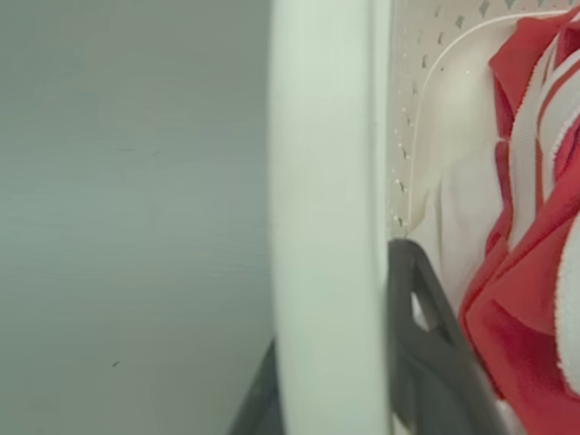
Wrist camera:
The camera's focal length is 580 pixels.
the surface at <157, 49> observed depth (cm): 33
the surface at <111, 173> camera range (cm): 33
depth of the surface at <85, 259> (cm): 33
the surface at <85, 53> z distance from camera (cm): 34
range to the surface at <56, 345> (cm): 33
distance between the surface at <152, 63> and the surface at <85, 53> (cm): 4
